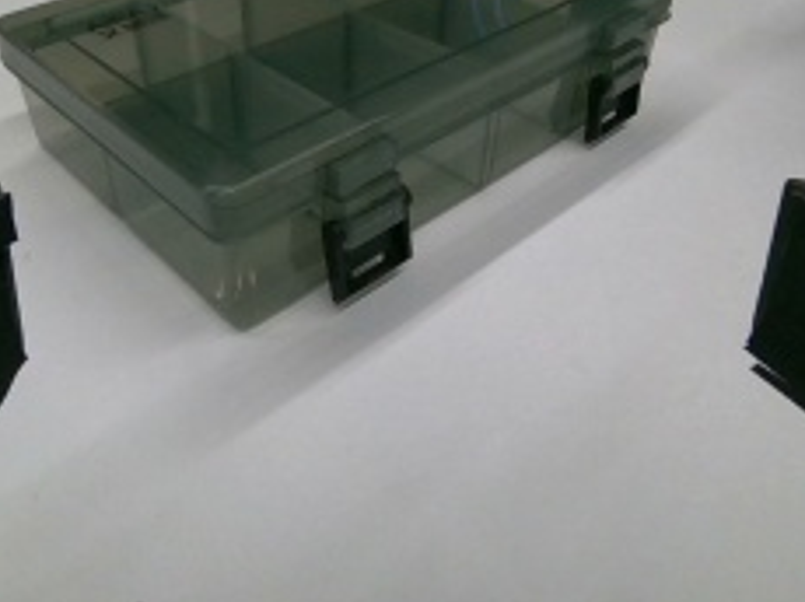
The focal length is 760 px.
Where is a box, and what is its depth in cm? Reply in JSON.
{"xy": [292, 89], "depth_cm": 21.9}
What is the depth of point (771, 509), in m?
0.16
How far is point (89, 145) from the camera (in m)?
0.23
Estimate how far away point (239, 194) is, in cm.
17.3
